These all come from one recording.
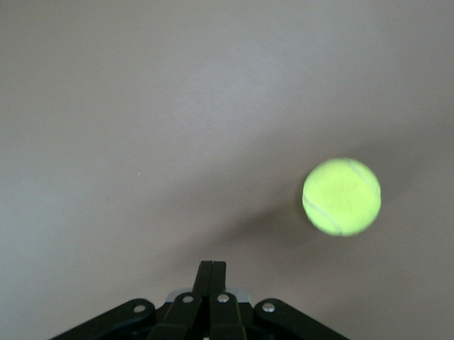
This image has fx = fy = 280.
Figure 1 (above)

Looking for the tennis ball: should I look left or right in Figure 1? right
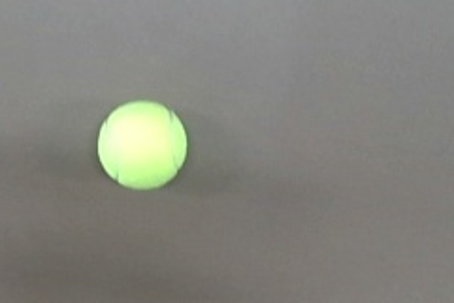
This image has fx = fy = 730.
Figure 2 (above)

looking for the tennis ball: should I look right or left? left
